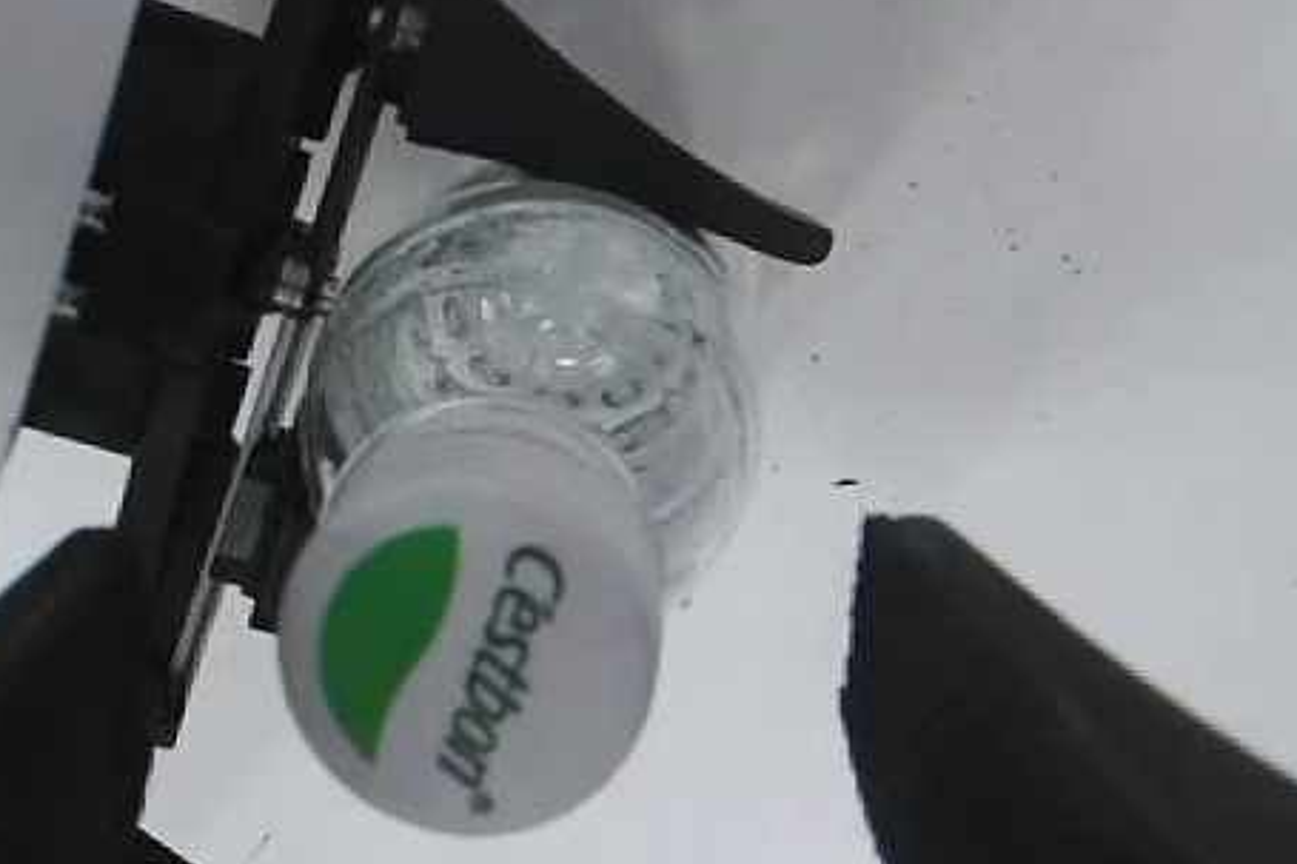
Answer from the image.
Ranking the objects by how close they appear to the image's bottom edge, closest first, does the bottle near [525, 417] rank above the white cap near [474, 588]?
no
Scrolling through this picture from its upper end, which of the white cap near [474, 588] or the bottle near [525, 417] do you come across first?
the bottle
